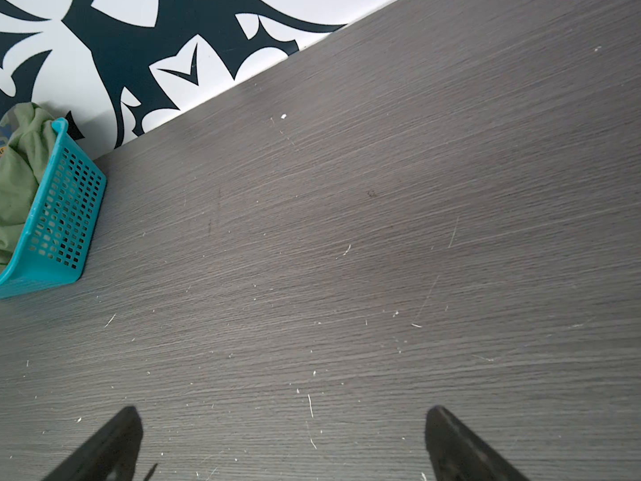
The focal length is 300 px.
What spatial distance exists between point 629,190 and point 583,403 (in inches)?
5.61

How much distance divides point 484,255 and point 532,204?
0.053 m

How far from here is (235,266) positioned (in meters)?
0.347

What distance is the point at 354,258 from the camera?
0.293 meters

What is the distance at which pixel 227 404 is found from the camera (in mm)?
286

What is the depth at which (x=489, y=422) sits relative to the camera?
0.211m

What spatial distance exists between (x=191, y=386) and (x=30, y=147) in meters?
0.441

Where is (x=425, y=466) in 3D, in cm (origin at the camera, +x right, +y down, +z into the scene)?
(7.2, 14.8, 21.4)

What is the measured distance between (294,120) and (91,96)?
416 millimetres

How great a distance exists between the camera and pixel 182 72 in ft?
1.641

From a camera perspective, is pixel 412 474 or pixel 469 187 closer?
pixel 412 474

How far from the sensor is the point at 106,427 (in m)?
0.080

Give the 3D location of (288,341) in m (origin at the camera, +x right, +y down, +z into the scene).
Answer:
(-0.033, 0.092, 0.286)

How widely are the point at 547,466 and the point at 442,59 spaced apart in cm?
34.5

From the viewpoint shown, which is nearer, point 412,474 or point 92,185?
point 412,474

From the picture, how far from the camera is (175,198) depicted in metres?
0.445

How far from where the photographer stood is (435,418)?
0.088 m

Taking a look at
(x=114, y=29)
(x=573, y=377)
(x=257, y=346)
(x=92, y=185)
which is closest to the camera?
(x=573, y=377)

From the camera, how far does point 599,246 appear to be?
0.227 meters

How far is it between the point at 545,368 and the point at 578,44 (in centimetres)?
26.4

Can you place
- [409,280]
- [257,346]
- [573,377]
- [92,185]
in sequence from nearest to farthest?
1. [573,377]
2. [409,280]
3. [257,346]
4. [92,185]

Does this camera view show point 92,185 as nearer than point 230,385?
No

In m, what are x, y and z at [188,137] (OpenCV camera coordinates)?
(-0.227, -0.163, 0.494)
